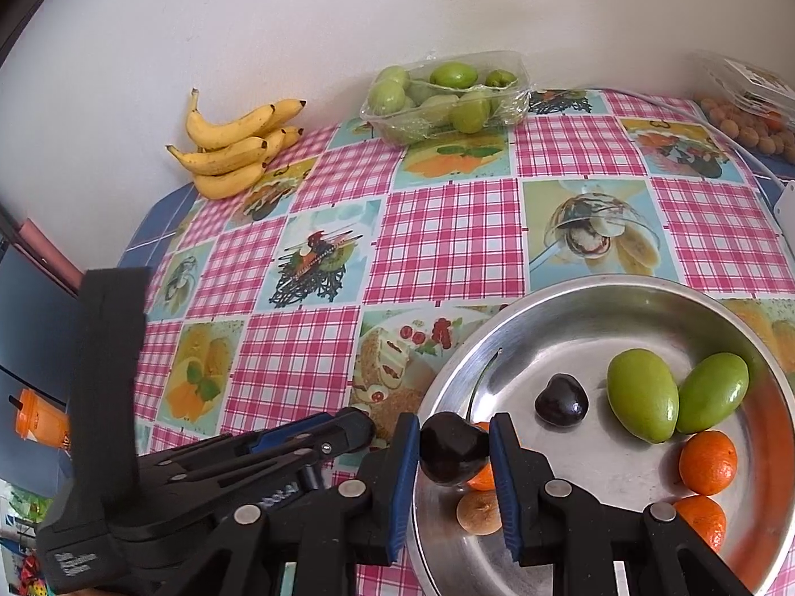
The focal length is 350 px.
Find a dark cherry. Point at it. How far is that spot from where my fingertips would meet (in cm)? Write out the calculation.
Where the fingertips would meet: at (453, 426), depth ≈ 12.9 cm
Dark cherry: at (562, 403), depth ≈ 18.1 cm
Forward = object depth − fingertip depth = 18.1 − 12.9 = 5.2 cm
Right of the fingertips ≈ 6.0 cm
Down from the fingertips ≈ 0.3 cm
Distance = √(forward² + right² + down²) = √(5.2² + 6.0² + 0.3²) = 7.9 cm
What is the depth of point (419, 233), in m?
0.289
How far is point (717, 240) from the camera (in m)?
0.221
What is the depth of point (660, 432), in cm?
15.5
